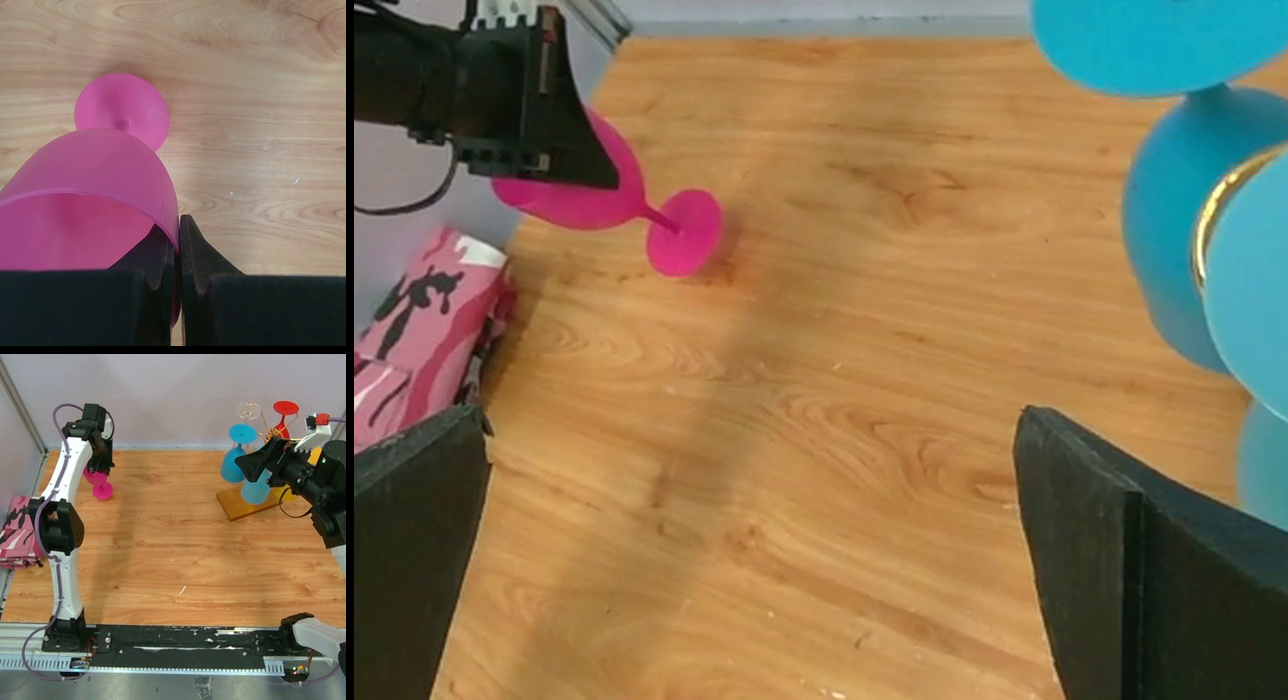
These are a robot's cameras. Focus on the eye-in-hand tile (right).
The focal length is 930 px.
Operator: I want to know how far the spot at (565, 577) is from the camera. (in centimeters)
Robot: Roughly 69.1 cm.
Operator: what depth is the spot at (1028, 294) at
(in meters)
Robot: Roughly 0.613 m.
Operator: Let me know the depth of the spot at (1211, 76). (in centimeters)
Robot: Roughly 21.5 cm.
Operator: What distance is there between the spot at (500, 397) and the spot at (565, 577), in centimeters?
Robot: Roughly 20.1 cm.
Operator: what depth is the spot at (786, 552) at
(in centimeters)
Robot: Roughly 61.4 cm.
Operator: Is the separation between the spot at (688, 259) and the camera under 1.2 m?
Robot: Yes.
